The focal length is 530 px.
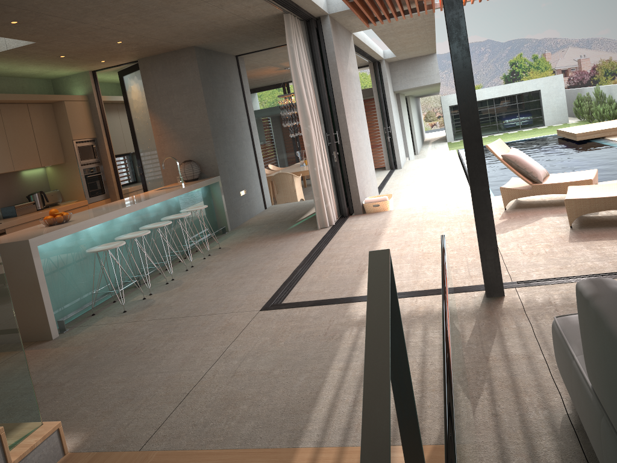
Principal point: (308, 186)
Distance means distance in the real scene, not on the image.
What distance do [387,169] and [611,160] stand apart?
6571 millimetres

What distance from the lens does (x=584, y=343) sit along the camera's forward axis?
177cm

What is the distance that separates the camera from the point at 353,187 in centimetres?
799

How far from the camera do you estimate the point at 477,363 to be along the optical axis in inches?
113

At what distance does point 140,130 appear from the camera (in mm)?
9193

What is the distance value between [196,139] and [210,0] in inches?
120

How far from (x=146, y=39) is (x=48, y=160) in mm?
2517

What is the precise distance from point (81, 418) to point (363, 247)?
354 centimetres

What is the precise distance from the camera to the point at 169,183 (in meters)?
8.71

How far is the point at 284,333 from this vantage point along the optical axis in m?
3.81

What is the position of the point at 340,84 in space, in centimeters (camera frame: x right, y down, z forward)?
(46, -150, 781)

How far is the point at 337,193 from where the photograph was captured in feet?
26.8

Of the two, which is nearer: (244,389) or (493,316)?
(244,389)

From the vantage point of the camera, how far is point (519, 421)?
7.60ft

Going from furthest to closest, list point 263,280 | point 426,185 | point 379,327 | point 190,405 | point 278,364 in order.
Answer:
point 426,185 → point 263,280 → point 278,364 → point 190,405 → point 379,327

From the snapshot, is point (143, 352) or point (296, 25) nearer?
point (143, 352)

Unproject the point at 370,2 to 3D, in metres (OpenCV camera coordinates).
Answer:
(0.77, -2.30, 6.64)

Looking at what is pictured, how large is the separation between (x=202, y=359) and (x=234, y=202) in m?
5.36

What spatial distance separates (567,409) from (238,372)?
1.85 meters

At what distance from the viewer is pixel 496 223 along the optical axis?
5.97 meters

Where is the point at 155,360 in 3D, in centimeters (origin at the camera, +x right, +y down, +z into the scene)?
(-108, 122, 374)

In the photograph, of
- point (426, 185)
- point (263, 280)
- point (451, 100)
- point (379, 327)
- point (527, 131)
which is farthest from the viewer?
point (451, 100)

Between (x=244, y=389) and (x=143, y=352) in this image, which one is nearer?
(x=244, y=389)
